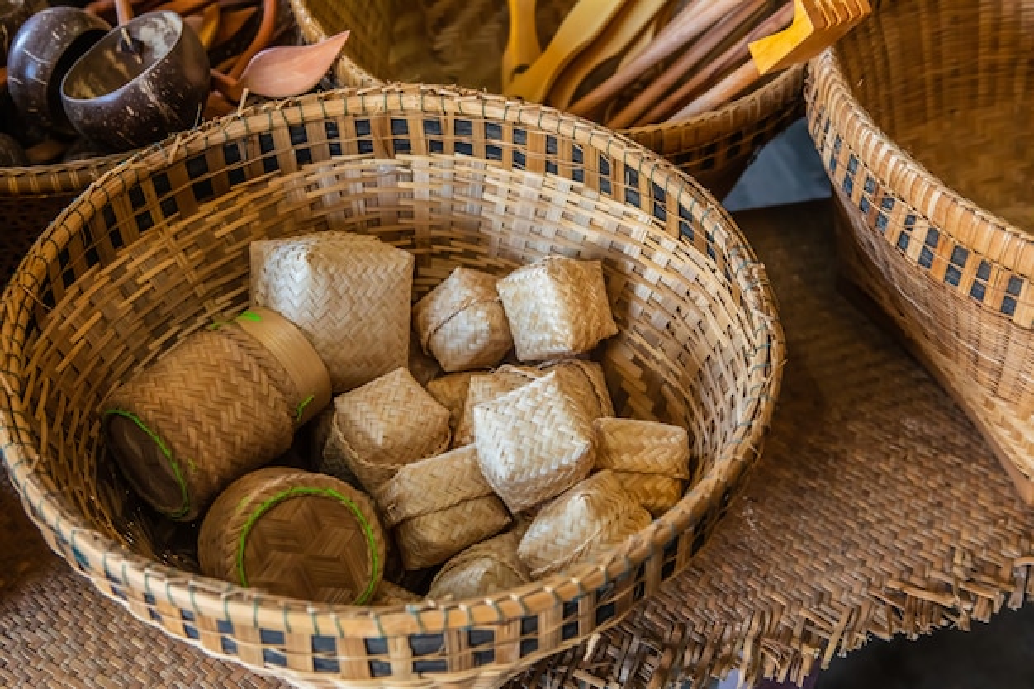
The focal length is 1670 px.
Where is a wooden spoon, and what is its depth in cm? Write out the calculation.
Location: (283, 70)
Edge pixels: (218, 90), (344, 45)
Size in pixels = sqrt((344 - 218)^2 + (90 - 45)^2) = 134 px
True size ≈ 9.5 cm
Distance from the camera = focal length * true size / size in pixels = 1670 * 9.5 / 134 = 118.4 cm
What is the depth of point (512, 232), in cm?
116.8
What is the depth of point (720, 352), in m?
1.05
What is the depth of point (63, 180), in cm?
111.5
